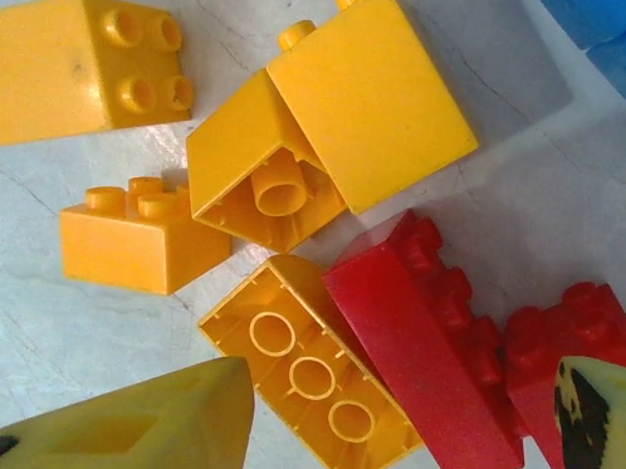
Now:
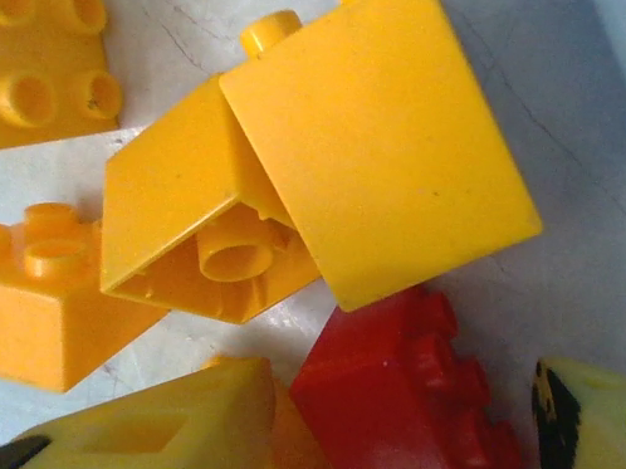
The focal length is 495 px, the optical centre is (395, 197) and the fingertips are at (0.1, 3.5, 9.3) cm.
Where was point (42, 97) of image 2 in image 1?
[147, 93]
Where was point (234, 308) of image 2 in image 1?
[279, 241]
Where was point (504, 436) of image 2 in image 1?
[487, 327]
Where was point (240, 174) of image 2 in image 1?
[282, 128]
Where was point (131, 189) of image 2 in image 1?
[206, 149]
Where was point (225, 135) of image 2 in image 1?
[270, 103]
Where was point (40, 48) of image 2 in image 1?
[143, 61]
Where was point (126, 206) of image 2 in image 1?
[203, 160]
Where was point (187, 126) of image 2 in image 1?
[243, 102]
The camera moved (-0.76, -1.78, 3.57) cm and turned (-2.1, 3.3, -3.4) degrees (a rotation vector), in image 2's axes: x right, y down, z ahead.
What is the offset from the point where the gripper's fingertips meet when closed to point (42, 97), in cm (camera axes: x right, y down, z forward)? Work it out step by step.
Same point in image 1: (147, 93)
Lens distortion: small
Without the rotation = (147, 93) rotated by (2.1, -3.3, 3.4) degrees = (115, 54)
Parallax in x = 115 - 42 = 73 px
Pixels from centre = 115 - 395 = -280 px
Depth = (focal length * move right - pixels from centre * move ahead) / parallax = (495 * (-0.76) - (-280) * 3.57) / 73 = (-376.2 - (-999.6)) / 73 = 623.4 / 73 = 8.5 cm
Right of the camera = (x - centre x) * depth / focal length = (42 - 395) * 8.5 / 495 = -6.1 cm
Down from the camera = (y - centre y) * depth / focal length = (97 - 197) * 8.5 / 495 = -1.7 cm
From the fingertips = (right, down, depth) - fingertips = (-6.1, -1.7, 8.5) - (0.1, 3.5, 9.3) = (-6.2, -5.2, -0.8) cm
Would closing now pinch that exact spot? no
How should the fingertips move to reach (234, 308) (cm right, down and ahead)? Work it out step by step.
Same point in image 1: (279, 241)
Lens distortion: small
Without the rotation = (279, 241) rotated by (2.1, -3.3, 3.4) degrees = (247, 215)
Parallax in y = 215 - 308 = -93 px
Pixels from centre = 215 - 197 = 18 px
Depth = (focal length * move down - pixels from centre * move ahead) / parallax = (495 * (-1.78) - 18 * 3.57) / (-93) = (-881.1 - 64.26) / (-93) = -945.36 / (-93) = 10.2 cm
Right of the camera = (x - centre x) * depth / focal length = (234 - 395) * 10.2 / 495 = -3.3 cm
Down from the camera = (y - centre y) * depth / focal length = (308 - 197) * 10.2 / 495 = 2.3 cm
From the fingertips = (right, down, depth) - fingertips = (-3.3, 2.3, 10.2) - (0.1, 3.5, 9.3) = (-3.4, -1.2, 0.9) cm
Would closing now pinch that exact spot? maybe
